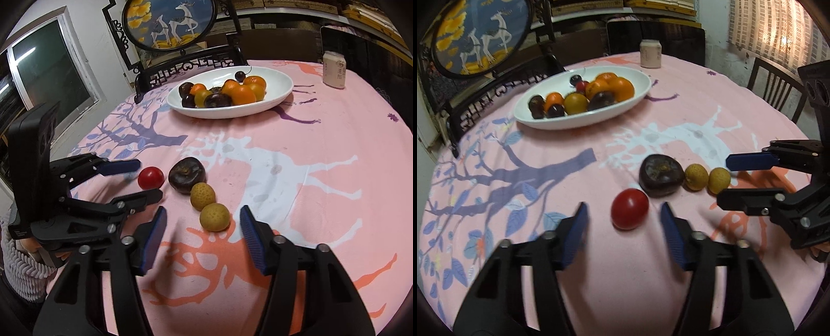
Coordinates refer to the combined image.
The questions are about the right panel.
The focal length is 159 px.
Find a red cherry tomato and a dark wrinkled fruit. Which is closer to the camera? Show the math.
Red cherry tomato: pixel (629, 212), depth ≈ 10.8 cm
Dark wrinkled fruit: pixel (661, 175), depth ≈ 13.3 cm
Compare the depths: 10.8 < 13.3
Answer: red cherry tomato
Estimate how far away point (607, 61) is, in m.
0.489
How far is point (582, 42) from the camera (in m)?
0.844
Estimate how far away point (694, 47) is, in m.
1.109
